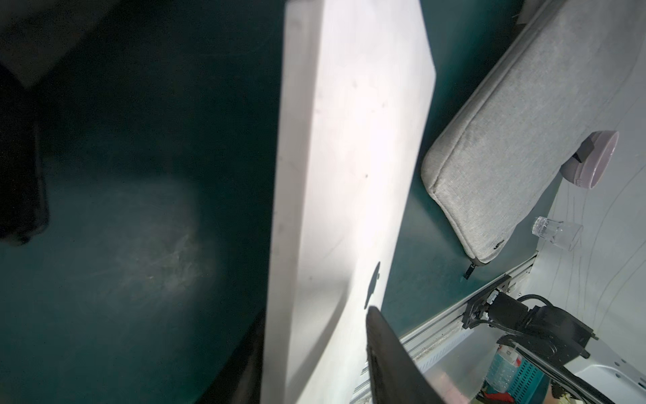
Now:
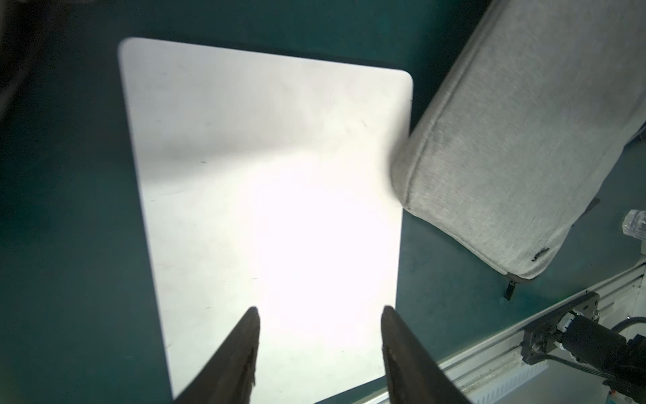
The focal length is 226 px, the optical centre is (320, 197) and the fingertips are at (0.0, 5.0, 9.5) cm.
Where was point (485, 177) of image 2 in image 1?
[488, 175]
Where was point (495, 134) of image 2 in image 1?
[504, 141]
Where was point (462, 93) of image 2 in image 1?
[493, 103]
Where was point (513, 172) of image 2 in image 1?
[505, 175]
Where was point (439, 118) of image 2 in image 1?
[472, 120]
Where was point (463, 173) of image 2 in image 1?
[478, 169]
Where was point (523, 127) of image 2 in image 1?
[520, 140]
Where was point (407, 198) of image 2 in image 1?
[435, 182]
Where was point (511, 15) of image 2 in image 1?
[536, 50]
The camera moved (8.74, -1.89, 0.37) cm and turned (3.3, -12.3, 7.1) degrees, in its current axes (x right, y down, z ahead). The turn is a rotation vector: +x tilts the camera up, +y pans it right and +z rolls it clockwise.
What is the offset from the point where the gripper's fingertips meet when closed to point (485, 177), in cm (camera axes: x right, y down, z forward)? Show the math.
In image 1: (488, 175)
Lens distortion: small
With the camera's turn undone = (488, 175) rotated by (-3.3, 12.3, -7.1) degrees = (573, 156)
Parallax in x = 573 − 485 = 88 px
Pixels from centre = 573 − 320 = 253 px
Depth = (focal length × move right − pixels from centre × move ahead) / parallax = (226 × 8.74 − 253 × 0.37) / 88 = (1975.24 − 93.61) / 88 = 1881.63 / 88 = 21.4 cm
Right of the camera ≈ 15.6 cm
Down from the camera ≈ -1.7 cm
Offset = (right, down, depth) − fingertips = (15.6, -1.7, 21.4) − (0.0, 5.0, 9.5) = (15.6, -6.7, 11.9) cm
Would closing now pinch that exact spot? no
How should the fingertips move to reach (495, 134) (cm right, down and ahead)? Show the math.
In image 1: (504, 141)
Lens distortion: small
With the camera's turn undone = (504, 141) rotated by (-3.3, 12.3, -7.1) degrees = (588, 113)
Parallax in x = 588 − 495 = 93 px
Pixels from centre = 588 − 320 = 268 px
Depth = (focal length × move right − pixels from centre × move ahead) / parallax = (226 × 8.74 − 268 × 0.37) / 93 = (1975.24 − 99.16) / 93 = 1876.08 / 93 = 20.2 cm
Right of the camera ≈ 15.7 cm
Down from the camera ≈ -5.3 cm
Offset = (right, down, depth) − fingertips = (15.7, -5.3, 20.2) − (0.0, 5.0, 9.5) = (15.7, -10.3, 10.7) cm
Would closing now pinch that exact spot? no
